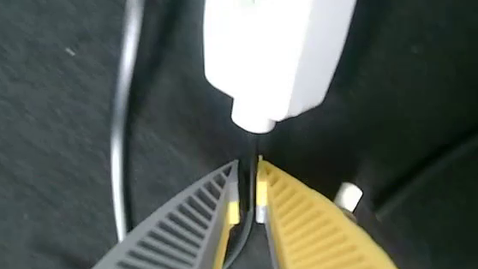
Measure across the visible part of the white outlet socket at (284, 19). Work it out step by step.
True size ≈ 3.4 cm
Endpoints: (204, 12), (348, 25)
Size in the image = √((348 − 204)² + (25 − 12)²) = 145 px
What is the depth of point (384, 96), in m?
0.10
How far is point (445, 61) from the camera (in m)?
0.10
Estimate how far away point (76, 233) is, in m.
0.12
